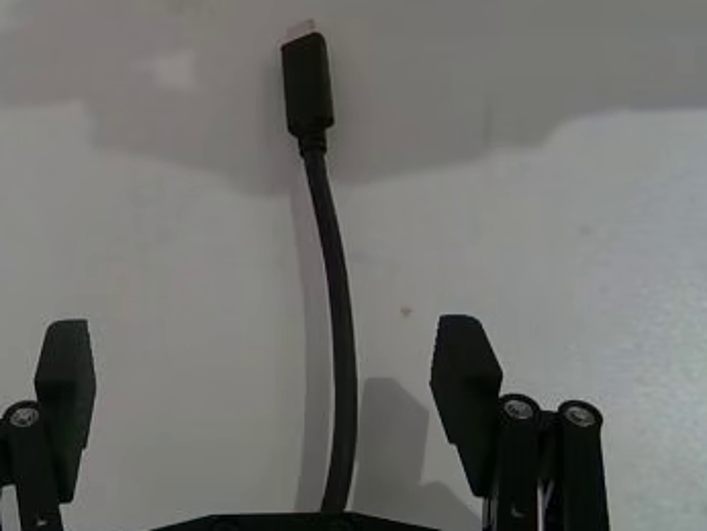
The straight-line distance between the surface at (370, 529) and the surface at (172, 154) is 5 inches.
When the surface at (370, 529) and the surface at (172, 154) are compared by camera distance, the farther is the surface at (172, 154).
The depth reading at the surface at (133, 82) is 9 inches.
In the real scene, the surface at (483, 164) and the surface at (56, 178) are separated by 5 inches, point to point.
